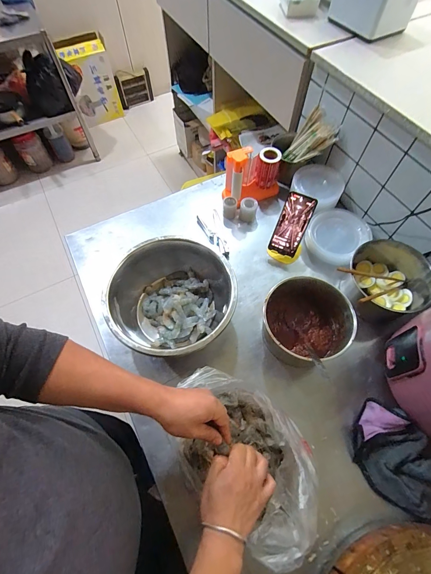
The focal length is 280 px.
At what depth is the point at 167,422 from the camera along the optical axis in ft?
1.353

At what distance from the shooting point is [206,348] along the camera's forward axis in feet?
2.250

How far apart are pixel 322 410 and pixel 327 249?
41.7 centimetres

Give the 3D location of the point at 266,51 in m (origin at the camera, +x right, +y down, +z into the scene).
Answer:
(0.215, -0.987, 1.190)

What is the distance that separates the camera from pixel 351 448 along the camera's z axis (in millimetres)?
575

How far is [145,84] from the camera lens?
7.352 feet

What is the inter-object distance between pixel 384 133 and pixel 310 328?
0.498 meters

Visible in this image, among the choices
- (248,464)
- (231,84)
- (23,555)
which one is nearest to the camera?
(23,555)

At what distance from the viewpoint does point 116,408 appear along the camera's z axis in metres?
0.411

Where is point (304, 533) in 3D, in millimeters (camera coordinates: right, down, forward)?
(127, 354, 409)

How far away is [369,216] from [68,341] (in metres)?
0.810

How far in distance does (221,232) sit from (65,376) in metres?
0.583

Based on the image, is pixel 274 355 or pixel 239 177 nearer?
pixel 274 355

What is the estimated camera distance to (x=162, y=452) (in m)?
0.584

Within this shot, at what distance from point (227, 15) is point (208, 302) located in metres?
1.143

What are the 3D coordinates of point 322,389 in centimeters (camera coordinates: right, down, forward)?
(25.1, 24.2, 66.8)

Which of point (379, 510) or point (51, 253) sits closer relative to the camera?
point (379, 510)

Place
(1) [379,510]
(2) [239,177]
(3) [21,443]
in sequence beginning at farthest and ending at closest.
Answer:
1. (2) [239,177]
2. (1) [379,510]
3. (3) [21,443]

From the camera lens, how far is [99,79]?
6.473ft

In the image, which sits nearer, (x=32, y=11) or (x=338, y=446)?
(x=338, y=446)

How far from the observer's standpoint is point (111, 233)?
0.810 m

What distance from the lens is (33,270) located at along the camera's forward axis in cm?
179.7

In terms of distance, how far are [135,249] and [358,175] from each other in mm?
641
